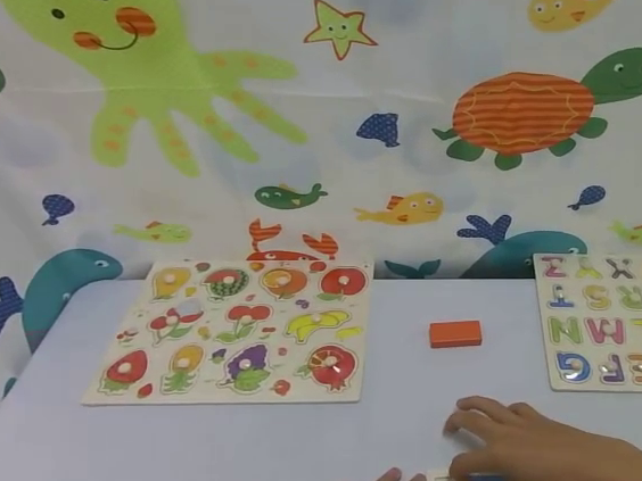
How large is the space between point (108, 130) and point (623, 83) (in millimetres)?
531

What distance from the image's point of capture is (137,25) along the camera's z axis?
51.5 cm

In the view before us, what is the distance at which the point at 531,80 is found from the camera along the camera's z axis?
49.5 centimetres

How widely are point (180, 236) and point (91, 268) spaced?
0.413 ft

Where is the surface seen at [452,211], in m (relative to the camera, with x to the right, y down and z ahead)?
(0.161, -0.040, 0.638)

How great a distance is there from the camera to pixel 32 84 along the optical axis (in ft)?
1.890

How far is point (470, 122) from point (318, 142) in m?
0.166

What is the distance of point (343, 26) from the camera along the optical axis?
48.2 centimetres

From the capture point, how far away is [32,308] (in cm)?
73.1

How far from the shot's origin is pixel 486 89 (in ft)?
1.667

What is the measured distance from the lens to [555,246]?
2.213 feet

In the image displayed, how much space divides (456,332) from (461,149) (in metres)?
0.234

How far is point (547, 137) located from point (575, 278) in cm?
22.7

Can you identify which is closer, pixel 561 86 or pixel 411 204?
pixel 561 86

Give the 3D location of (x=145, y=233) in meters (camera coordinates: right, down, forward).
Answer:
(-0.214, -0.010, 0.747)

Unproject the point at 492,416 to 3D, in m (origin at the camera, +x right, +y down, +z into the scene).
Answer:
(0.159, 0.184, 0.480)

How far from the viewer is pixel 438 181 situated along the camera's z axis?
60.5 centimetres

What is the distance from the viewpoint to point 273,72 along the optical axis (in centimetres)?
53.3

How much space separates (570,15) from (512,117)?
124mm

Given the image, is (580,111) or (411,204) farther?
(411,204)
